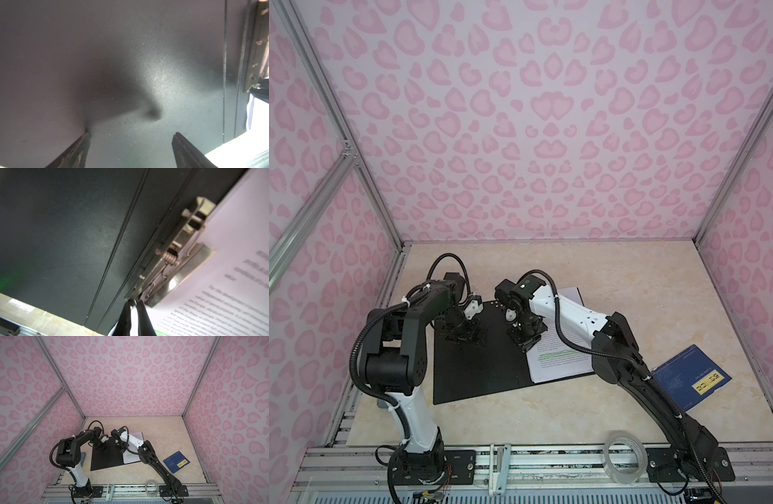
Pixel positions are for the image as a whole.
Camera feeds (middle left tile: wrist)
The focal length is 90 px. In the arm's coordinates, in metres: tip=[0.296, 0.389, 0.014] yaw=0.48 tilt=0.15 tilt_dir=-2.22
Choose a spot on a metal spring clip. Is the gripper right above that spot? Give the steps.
Metal spring clip: pixel (189, 262)
Going straight down, the gripper lands at: (133, 301)
Gap right in the image ≈ 0.038 m
Gap up in the image ≈ 0.053 m
Image right, in the arm's axes = (cos(yaw), sin(yaw)) = (cos(0.48), sin(0.48)) = (0.887, 0.462)
Image up, in the arm's axes = (-sin(yaw), cos(yaw)) = (-0.462, 0.887)
Move = gap right × image right + gap up × image up = 0.038 × (0.887, 0.462) + 0.053 × (-0.462, 0.887) = (0.009, 0.065) m
Goal = tip + move = (0.296, 0.389) + (0.009, 0.065) = (0.305, 0.454) m
Distance to move = √(0.009² + 0.065²) = 0.066 m
Lined up (within 0.02 m)? 0.066 ≥ 0.02, so no
